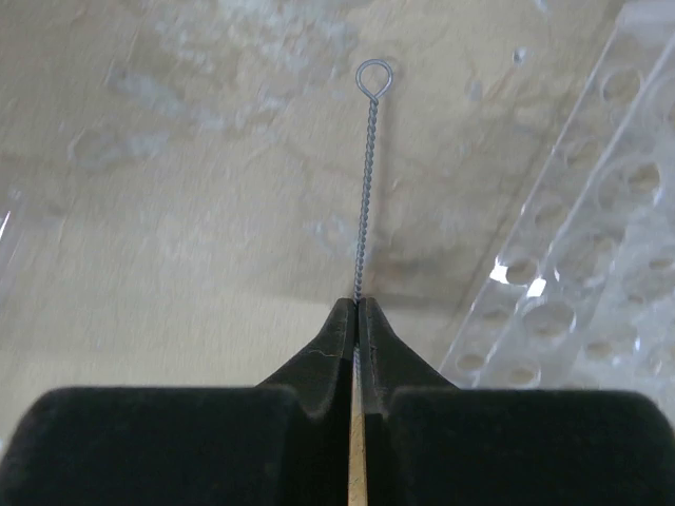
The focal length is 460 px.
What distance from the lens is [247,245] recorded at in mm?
150

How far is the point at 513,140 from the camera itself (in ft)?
0.418

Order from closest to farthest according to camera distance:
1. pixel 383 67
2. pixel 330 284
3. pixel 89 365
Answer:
1. pixel 383 67
2. pixel 330 284
3. pixel 89 365

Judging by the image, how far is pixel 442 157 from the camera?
0.132 meters

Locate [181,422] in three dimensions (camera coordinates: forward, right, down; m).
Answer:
(0.034, -0.011, 0.012)

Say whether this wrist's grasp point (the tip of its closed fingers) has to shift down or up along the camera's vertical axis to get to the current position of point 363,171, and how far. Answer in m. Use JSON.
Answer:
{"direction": "up", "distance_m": 0.042}

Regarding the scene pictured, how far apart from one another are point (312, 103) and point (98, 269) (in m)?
0.093

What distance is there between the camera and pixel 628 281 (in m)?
0.142

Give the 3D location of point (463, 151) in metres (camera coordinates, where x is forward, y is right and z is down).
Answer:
(0.130, 0.036, -0.029)

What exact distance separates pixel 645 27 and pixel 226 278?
0.461ft

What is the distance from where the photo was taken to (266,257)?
0.497ft

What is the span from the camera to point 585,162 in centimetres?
12.8

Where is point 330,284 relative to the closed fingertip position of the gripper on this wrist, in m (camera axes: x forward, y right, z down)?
(0.004, -0.009, -0.007)

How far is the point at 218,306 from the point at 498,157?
104mm

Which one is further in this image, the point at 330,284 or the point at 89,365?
the point at 89,365

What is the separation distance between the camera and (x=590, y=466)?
0.030 m

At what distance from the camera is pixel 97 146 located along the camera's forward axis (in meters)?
0.140

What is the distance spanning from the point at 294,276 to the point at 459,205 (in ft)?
0.190

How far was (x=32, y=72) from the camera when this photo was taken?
132mm

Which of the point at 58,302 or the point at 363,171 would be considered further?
the point at 58,302

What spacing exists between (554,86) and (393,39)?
0.045 m

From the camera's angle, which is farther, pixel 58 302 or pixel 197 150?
pixel 58 302

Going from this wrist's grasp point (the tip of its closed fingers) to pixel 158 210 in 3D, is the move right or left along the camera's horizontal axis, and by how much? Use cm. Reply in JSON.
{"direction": "left", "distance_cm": 6.3}

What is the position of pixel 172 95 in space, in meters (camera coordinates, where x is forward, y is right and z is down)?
(0.131, -0.046, -0.044)

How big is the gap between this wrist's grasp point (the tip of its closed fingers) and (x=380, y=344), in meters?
0.048

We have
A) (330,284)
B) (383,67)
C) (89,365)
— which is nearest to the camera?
(383,67)

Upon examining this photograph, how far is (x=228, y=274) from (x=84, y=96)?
0.218 feet
